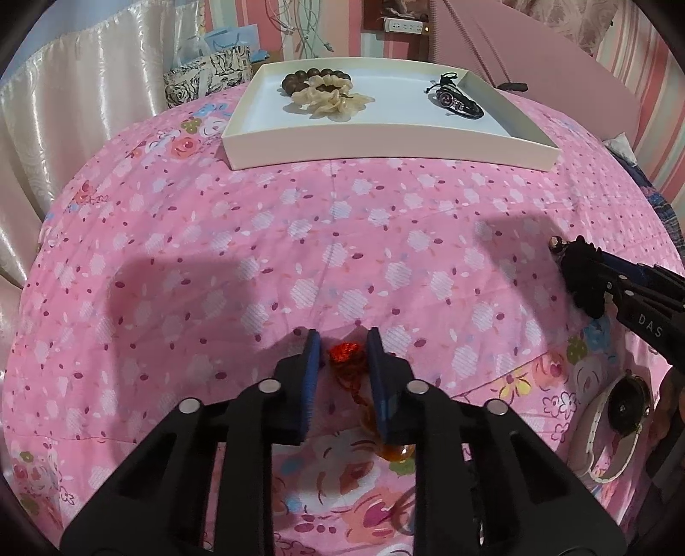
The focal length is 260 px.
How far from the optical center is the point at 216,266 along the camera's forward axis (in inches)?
5.84

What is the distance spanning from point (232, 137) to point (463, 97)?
289 millimetres

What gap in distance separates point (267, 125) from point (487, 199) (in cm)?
22.2

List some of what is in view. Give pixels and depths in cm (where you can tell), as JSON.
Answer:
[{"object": "tray", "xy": [385, 147], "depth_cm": 19.6}, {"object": "bed", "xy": [342, 239], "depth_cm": 16.0}, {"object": "tasselled charm", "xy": [348, 363], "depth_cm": 11.8}, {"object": "watch", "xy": [617, 421]}]

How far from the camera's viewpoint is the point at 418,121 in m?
0.243

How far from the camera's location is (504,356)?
0.119 m

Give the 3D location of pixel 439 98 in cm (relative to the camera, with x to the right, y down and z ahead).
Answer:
(12.5, -22.3, 26.8)

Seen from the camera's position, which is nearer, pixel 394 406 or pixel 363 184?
pixel 394 406

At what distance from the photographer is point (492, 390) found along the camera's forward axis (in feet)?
0.361

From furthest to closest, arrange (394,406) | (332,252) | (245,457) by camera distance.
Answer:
1. (332,252)
2. (394,406)
3. (245,457)

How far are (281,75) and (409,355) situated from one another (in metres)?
0.397

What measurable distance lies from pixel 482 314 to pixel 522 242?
0.246ft

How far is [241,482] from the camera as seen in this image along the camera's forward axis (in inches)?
1.64

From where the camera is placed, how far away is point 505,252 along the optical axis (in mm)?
156

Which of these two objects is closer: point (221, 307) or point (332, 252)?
point (221, 307)

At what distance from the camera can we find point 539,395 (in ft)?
0.344

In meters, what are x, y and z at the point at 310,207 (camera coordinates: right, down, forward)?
(-0.021, -0.044, 0.174)

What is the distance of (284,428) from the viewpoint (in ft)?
0.211
